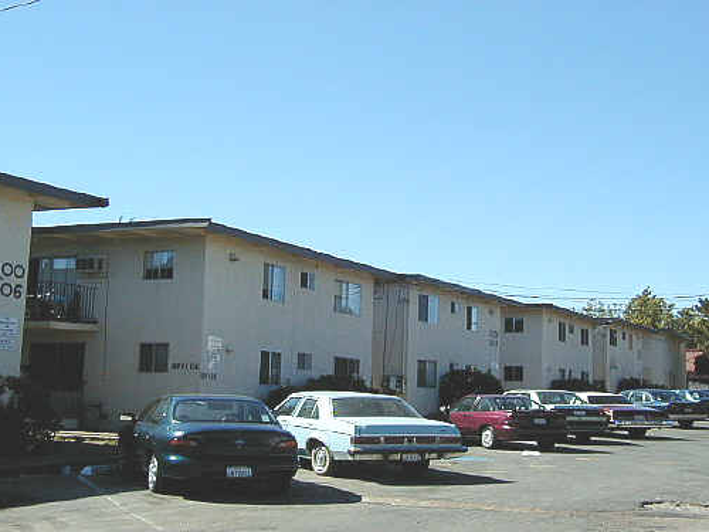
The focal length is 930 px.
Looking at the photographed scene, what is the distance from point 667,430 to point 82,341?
2104 cm

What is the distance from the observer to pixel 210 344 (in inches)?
931

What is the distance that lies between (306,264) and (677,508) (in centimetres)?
1704

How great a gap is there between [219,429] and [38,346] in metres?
15.4

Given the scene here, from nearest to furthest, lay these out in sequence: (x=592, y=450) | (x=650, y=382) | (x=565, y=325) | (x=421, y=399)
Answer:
(x=592, y=450) → (x=421, y=399) → (x=565, y=325) → (x=650, y=382)

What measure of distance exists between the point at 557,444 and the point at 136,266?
12.3 m

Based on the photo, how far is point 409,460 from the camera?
14711 millimetres

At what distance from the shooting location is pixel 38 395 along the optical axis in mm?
17156

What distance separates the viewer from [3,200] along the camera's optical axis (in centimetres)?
1850

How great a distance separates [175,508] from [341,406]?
15.6ft

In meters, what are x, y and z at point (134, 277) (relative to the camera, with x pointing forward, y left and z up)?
(24.95, 5.95, -0.31)

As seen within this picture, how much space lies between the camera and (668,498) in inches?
519

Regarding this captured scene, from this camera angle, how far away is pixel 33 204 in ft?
63.3

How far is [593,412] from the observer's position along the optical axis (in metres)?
25.0

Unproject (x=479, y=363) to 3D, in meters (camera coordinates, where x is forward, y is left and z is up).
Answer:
(38.81, -5.26, -4.10)

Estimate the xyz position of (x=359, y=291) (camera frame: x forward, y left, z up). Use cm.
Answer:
(3086, -16, -85)

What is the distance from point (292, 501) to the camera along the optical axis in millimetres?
12078

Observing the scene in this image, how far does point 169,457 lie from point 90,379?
1383cm

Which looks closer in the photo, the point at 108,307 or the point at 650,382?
the point at 108,307

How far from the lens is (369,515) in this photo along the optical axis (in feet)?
36.1

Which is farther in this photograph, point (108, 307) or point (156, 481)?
point (108, 307)

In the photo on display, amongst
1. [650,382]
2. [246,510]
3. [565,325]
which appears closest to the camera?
[246,510]

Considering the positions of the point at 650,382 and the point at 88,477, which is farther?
the point at 650,382
